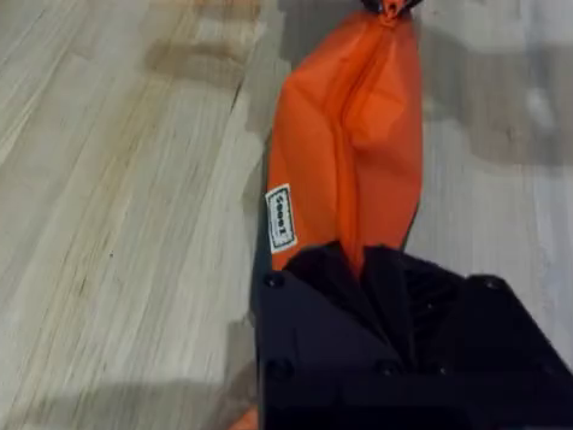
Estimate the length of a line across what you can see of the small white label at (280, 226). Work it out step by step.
Actual span ≈ 3.5 cm
Edge pixels: (276, 187), (284, 250)
Span in the image = sqrt((284 - 276)^2 + (250 - 187)^2) = 64 px
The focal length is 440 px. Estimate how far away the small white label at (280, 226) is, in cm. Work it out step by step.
Distance = focal length * actual span / span in the image = 440 * 3.5 / 64 = 24.1 cm
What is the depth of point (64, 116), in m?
0.313
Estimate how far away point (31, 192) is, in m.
0.286
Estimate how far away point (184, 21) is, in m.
0.362
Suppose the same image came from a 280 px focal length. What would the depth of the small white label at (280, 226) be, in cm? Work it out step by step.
Distance = focal length * actual span / span in the image = 280 * 3.5 / 64 = 15.3 cm
